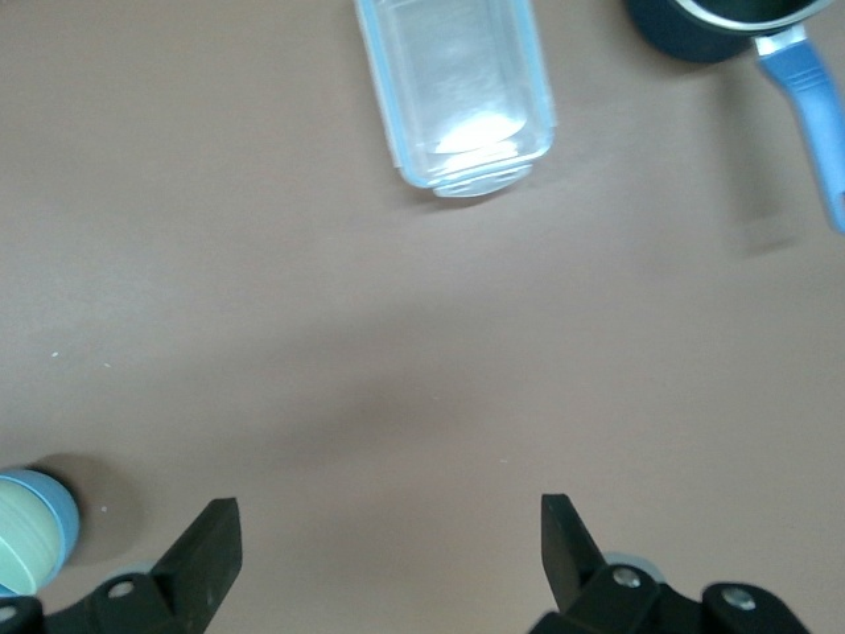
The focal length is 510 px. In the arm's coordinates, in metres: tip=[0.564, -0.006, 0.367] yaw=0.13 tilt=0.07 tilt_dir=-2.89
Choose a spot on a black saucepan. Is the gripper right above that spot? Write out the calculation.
Black saucepan: pixel (720, 27)
Where the gripper would land: (438, 331)
Offset right in the picture ≈ 0.223 m
Offset up in the picture ≈ 0.252 m
Picture right, in the arm's axes = (cos(yaw), sin(yaw)) = (cos(0.13), sin(0.13)) = (0.992, 0.130)
Picture up, in the arm's axes = (-sin(yaw), cos(yaw)) = (-0.130, 0.992)
Move = offset right * picture right + offset up * picture up = 0.223 * (0.992, 0.130) + 0.252 * (-0.130, 0.992) = (0.188, 0.279) m
New position = tip + move = (0.564, -0.006) + (0.188, 0.279) = (0.752, 0.273) m
Length of the move = sqrt(0.188^2 + 0.279^2) = 0.336 m
Lined up (within 0.02 m)? 0.336 >= 0.02, so no
